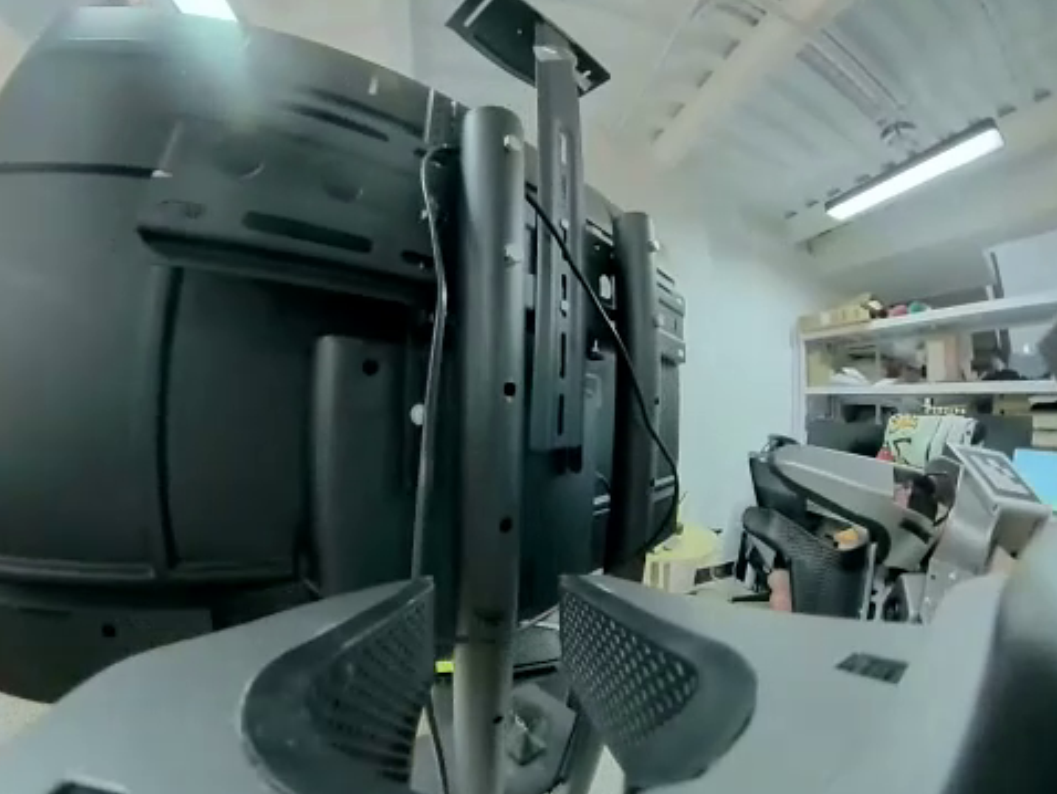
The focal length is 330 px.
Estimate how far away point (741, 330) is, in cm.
200.9
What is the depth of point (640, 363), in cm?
35.4
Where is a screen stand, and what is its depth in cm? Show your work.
Location: (487, 403)
Edges: (460, 498), (520, 499)
Size in pixels = sqrt((520 - 460)**2 + (499 - 498)**2) = 60 px
True size ~ 4.1 cm
Distance = focal length * true size / size in pixels = 330 * 4.1 / 60 = 22.5 cm
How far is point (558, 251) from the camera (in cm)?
31.5
